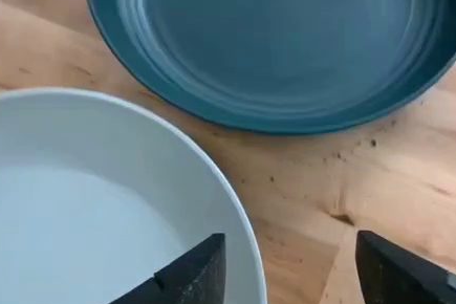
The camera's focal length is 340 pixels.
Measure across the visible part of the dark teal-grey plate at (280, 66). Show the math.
Actual size ≈ 15.3 cm
Edge pixels: (126, 66), (449, 66)
Apparent size = 449 − 126 = 323 px
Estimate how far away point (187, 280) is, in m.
0.072
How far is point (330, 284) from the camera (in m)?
0.162
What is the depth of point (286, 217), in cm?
16.9
